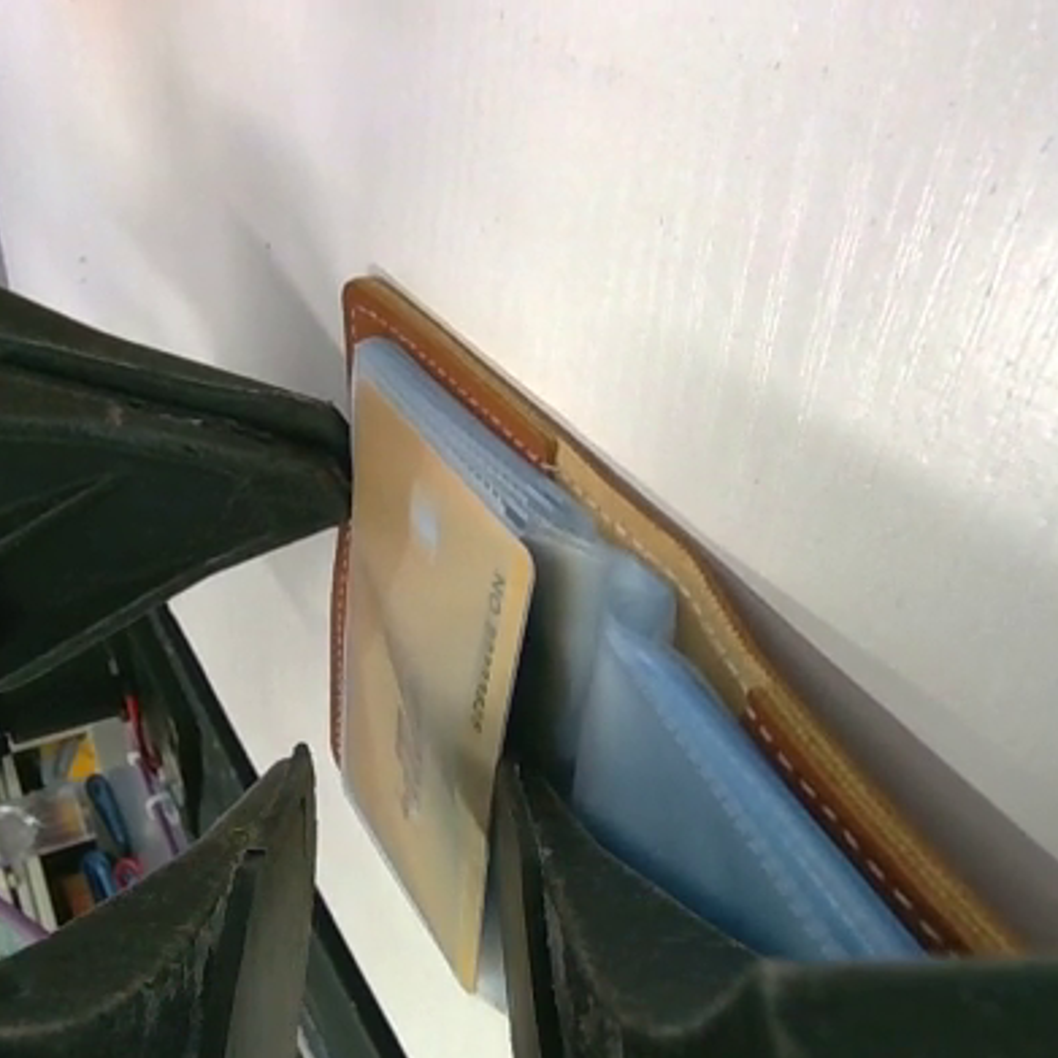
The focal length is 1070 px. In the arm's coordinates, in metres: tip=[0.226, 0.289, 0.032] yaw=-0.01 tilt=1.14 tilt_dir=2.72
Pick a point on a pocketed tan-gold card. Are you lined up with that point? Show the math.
Pocketed tan-gold card: at (437, 602)
Where the gripper would land if lowered vertically: (453, 767)
Gap right in the image ~ -0.004 m
Gap up in the image ~ 0.024 m
Image right, in the arm's axes = (cos(yaw), sin(yaw)) = (cos(-0.01), sin(-0.01)) = (1.000, -0.010)
Image up, in the arm's axes = (-sin(yaw), cos(yaw)) = (0.010, 1.000)
Move = gap right * image right + gap up * image up = -0.004 * (1.000, -0.010) + 0.024 * (0.010, 1.000) = (-0.004, 0.024) m
Goal = tip + move = (0.226, 0.289) + (-0.004, 0.024) = (0.222, 0.313) m
Length of the move = sqrt((-0.004)**2 + 0.024**2) = 0.024 m
Lined up (within 0.02 m)? 0.024 >= 0.02, so no
